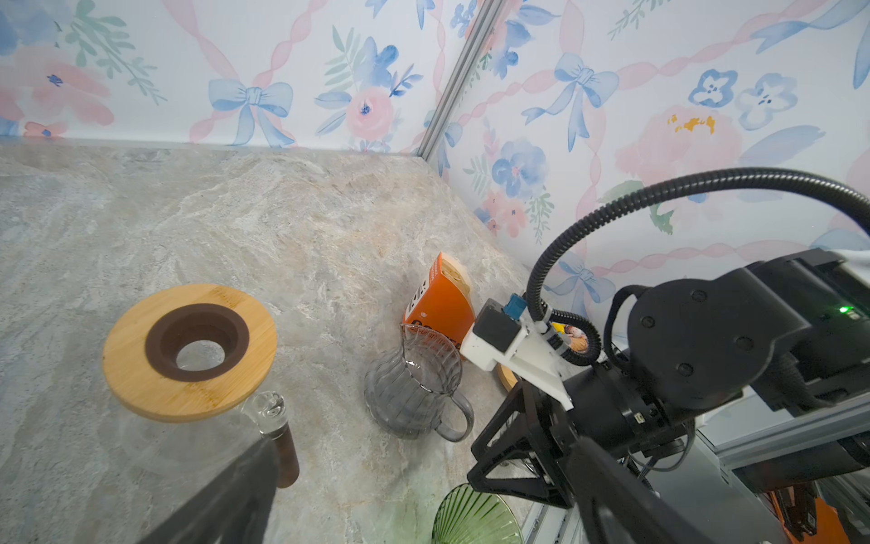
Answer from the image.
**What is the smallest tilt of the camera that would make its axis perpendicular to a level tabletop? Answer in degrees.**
About 53°

